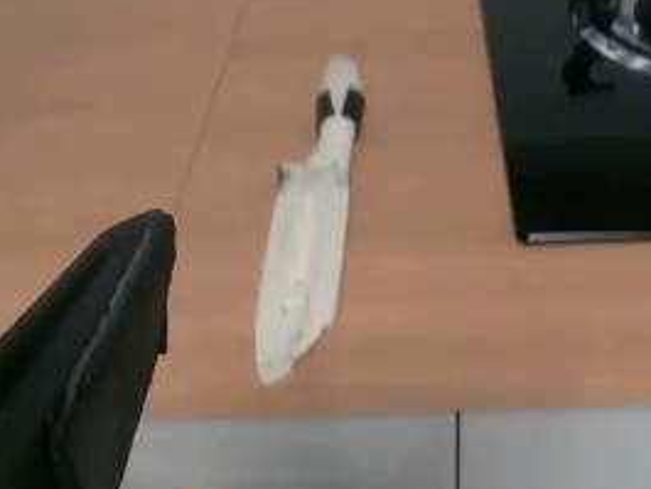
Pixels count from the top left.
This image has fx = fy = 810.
Question: Give me the range from the camera to the spot at (389, 195). Use inches. Just the number.
Answer: 18.8

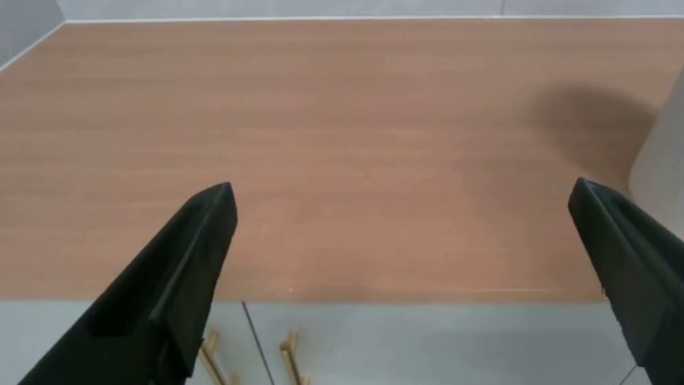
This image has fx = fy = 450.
Question: Give me the range from the camera to the spot at (481, 330). Use inches. Just the number.
Answer: 15.9

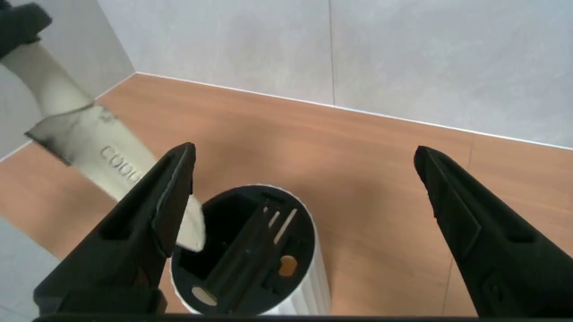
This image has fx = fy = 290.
Question: Give me the range from the camera to the spot at (332, 176). Use inches. Just the number.
Answer: 24.3

